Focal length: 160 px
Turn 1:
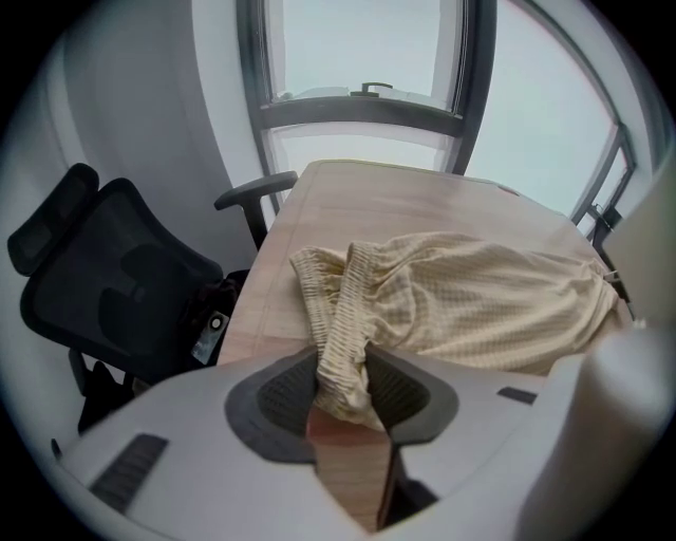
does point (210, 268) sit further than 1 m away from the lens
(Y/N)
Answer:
N
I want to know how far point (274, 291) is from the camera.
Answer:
0.155 m
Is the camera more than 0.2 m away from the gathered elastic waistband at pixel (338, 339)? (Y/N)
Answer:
N
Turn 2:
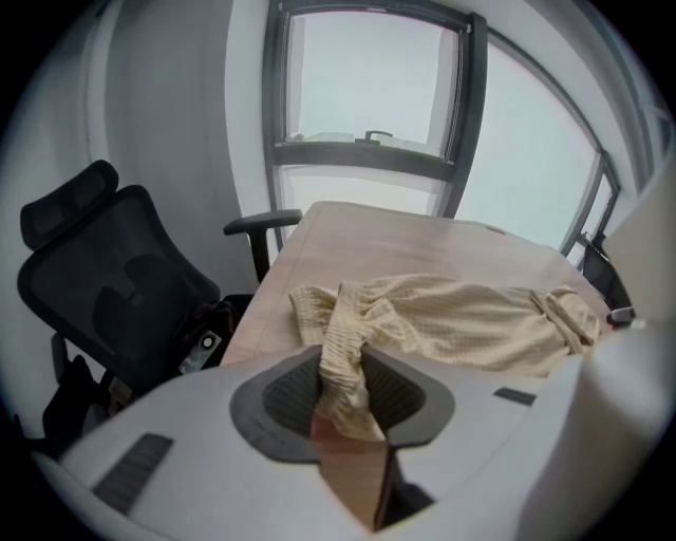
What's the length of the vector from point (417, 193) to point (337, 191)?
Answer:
0.425 m
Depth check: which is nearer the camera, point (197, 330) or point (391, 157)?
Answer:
point (197, 330)
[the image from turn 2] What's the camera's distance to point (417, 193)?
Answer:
0.744 m
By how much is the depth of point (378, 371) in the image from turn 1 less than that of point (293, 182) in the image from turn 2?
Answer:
0.668 m
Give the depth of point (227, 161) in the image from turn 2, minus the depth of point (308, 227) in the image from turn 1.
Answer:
0.191 m
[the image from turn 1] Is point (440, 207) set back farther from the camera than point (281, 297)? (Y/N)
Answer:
Y
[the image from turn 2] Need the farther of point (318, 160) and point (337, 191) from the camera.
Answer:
point (337, 191)
